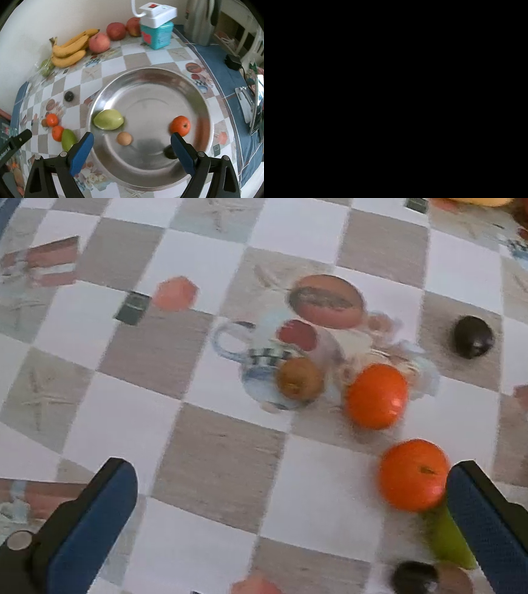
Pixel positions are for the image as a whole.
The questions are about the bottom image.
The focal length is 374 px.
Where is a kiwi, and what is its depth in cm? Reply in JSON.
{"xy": [298, 378], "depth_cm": 20.5}
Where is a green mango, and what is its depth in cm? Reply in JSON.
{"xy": [449, 538], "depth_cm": 16.5}
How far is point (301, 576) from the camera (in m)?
0.18
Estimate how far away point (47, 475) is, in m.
0.20
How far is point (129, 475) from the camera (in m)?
0.10
